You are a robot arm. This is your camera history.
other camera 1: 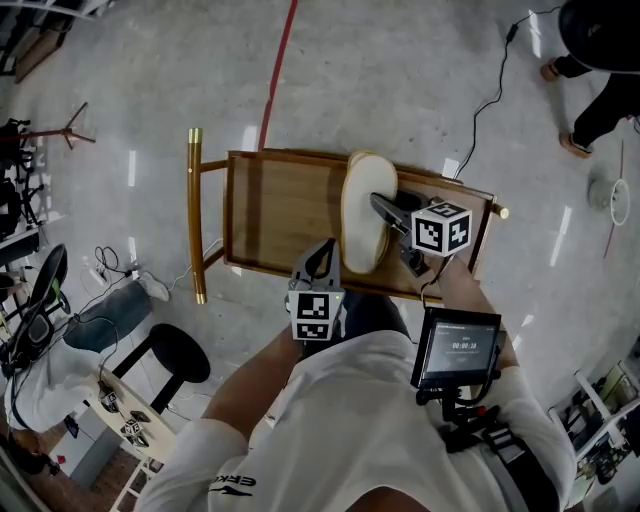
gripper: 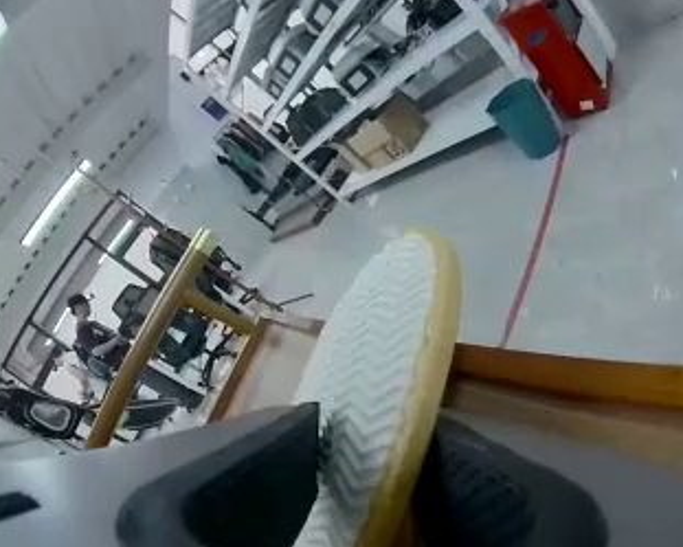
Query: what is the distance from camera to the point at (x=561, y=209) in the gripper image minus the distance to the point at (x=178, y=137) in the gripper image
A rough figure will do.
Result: Around -13 feet
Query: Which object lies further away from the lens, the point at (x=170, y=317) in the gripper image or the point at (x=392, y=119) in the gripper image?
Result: The point at (x=392, y=119) in the gripper image
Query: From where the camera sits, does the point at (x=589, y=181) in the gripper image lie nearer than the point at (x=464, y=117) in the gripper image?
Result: Yes
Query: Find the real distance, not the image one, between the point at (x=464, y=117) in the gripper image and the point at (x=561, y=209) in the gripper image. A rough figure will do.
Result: Around 3 feet
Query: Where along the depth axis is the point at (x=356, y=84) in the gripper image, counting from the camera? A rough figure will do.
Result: Around 6 feet
